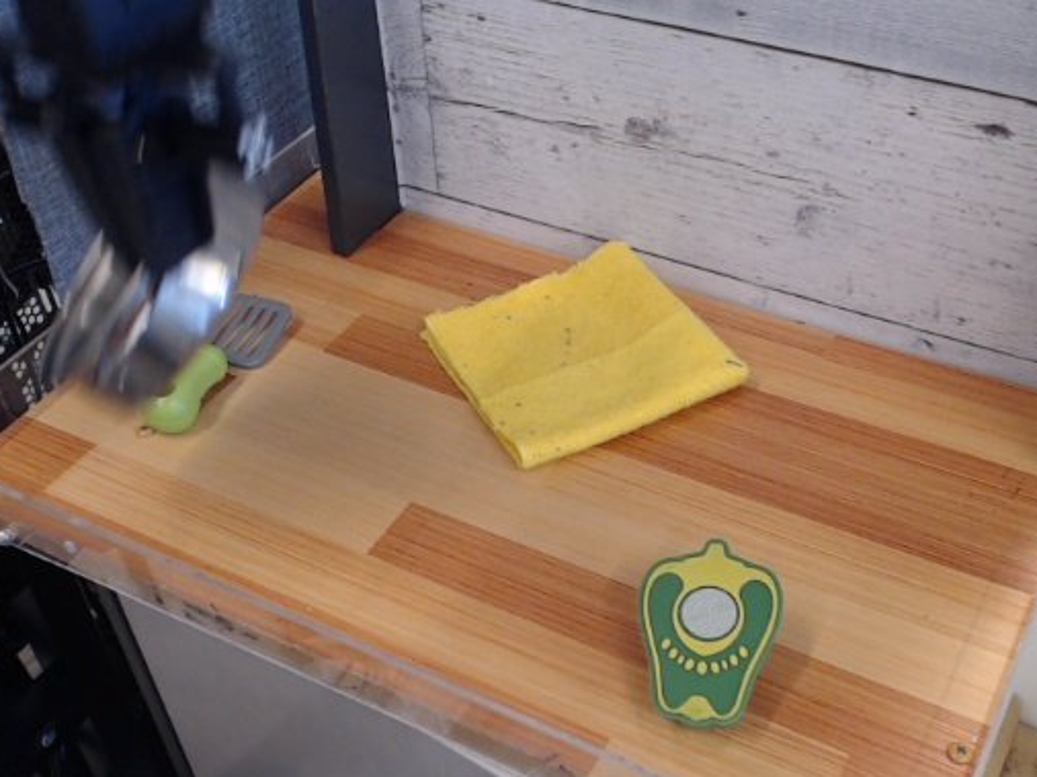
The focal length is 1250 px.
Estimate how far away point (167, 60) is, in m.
0.33
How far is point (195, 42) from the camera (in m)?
0.33
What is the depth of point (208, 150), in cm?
34.0
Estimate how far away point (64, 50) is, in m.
0.34
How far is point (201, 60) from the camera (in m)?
0.32
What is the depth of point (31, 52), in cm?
34.6
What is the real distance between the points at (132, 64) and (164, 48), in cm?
1.1
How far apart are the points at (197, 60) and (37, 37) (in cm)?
5.1
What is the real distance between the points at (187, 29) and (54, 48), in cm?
3.6
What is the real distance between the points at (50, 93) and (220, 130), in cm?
7.6
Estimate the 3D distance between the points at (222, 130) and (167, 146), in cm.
2.6
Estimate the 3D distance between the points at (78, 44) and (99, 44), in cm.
0.6
